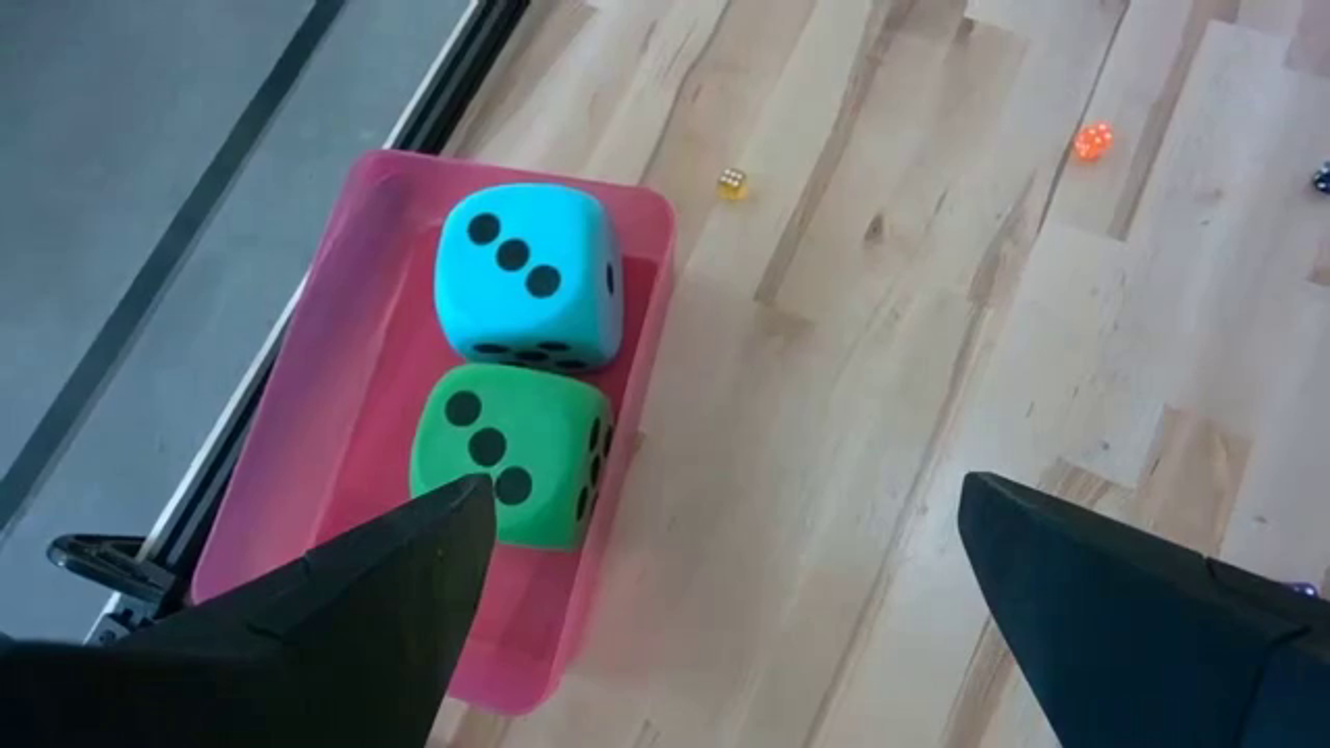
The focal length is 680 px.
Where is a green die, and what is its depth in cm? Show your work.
Pixel: (516, 449)
Opposite edges: (418, 429), (597, 476)
Span in pixels = sqrt((597 - 418)**2 + (476 - 429)**2) = 185 px
Real span ~ 8.4 cm
Depth = focal length * real span / span in pixels = 680 * 8.4 / 185 = 30.9 cm
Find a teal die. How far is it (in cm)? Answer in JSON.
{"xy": [524, 273], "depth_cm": 32.0}
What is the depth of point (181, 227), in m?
1.501
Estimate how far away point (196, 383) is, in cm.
139.5
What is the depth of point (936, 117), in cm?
40.1
